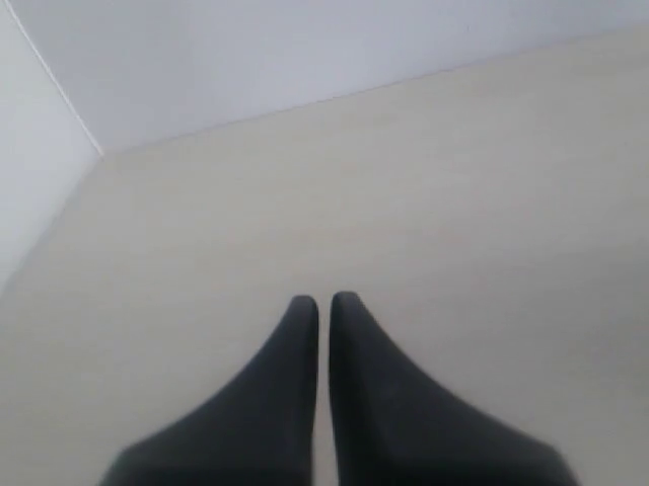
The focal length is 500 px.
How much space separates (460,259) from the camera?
369 mm

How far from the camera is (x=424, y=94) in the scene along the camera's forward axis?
618 mm

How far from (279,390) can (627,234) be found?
0.347 meters

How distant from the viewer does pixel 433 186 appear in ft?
1.490

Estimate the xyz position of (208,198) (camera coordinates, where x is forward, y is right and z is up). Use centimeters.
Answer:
(55.7, -12.8, 2.4)

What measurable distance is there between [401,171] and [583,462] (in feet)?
0.993

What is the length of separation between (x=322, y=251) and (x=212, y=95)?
14.03 inches

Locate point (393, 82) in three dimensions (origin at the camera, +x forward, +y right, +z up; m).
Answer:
(0.662, 0.094, 0.183)

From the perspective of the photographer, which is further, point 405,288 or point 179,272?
point 179,272

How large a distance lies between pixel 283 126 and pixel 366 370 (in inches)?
23.75

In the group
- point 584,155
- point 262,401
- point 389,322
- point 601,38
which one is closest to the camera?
point 262,401

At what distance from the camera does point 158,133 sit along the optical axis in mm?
721

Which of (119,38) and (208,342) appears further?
(119,38)

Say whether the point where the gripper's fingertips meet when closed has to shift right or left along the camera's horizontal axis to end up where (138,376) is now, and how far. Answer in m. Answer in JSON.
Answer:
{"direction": "left", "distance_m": 0.138}

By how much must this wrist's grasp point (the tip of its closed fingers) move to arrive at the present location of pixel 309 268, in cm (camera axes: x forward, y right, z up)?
(29.2, -1.2, -0.8)

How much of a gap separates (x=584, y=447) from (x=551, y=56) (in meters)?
0.497

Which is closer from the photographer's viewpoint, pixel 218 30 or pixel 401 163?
pixel 401 163

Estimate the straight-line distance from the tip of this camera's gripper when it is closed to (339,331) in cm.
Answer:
2.6

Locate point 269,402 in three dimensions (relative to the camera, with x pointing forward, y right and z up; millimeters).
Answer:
(69, -7, -25)

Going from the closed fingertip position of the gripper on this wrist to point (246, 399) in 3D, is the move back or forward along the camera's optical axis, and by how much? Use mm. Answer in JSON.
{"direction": "back", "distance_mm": 49}

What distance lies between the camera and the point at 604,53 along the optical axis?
575 millimetres

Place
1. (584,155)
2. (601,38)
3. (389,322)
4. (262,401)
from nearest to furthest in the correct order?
1. (262,401)
2. (389,322)
3. (584,155)
4. (601,38)

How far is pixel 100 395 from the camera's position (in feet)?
1.200

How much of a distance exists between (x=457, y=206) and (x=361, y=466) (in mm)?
379

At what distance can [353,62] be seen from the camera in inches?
25.44

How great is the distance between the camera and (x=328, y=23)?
616 millimetres

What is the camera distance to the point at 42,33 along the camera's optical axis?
636mm
